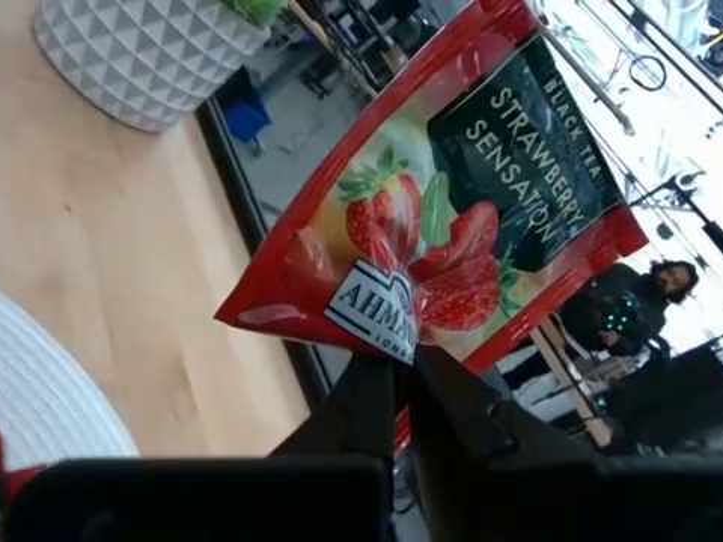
- line length point (223, 380) to point (139, 118) (inches): 8.6
- farther of point (570, 380) and point (139, 118): point (570, 380)
- point (223, 380) or point (716, 136) in front: point (223, 380)
- point (164, 53) camera range (inches): 13.4
